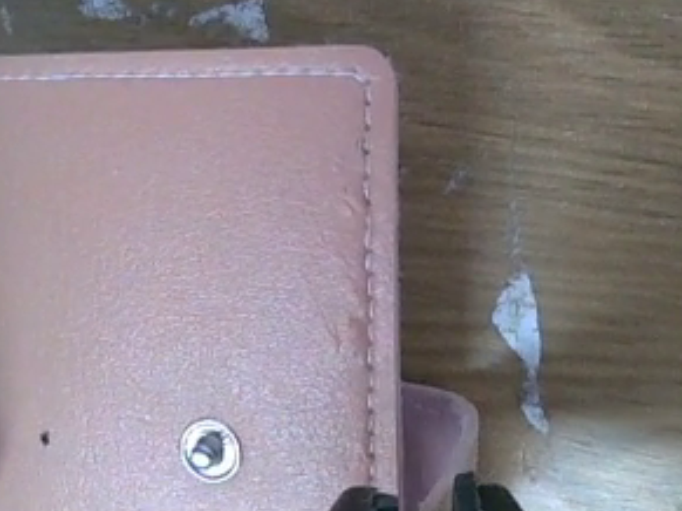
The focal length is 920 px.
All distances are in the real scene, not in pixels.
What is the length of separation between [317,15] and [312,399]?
5.5 cm

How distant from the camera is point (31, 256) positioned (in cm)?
13.2

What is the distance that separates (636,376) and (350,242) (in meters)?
0.044

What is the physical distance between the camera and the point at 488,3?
0.122m

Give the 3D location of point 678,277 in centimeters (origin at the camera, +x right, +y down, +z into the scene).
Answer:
(4.5, 0.3, 11.8)

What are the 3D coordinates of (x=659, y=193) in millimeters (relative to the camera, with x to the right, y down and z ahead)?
(42, -8, 117)

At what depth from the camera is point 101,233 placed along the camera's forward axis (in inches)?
4.97

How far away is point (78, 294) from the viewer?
0.425 ft

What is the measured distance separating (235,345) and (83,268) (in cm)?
2.5

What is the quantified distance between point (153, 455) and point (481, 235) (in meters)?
0.054

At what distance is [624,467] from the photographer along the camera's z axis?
125 mm

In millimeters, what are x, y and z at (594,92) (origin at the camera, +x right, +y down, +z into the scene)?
(34, -22, 118)

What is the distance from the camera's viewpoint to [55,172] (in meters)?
0.128

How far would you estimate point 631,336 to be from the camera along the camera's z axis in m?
0.122

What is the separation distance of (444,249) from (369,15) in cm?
3.5

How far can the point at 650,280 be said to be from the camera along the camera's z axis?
0.392 ft

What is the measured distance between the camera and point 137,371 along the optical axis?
12.7 centimetres

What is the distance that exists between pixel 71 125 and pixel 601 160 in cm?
7.1
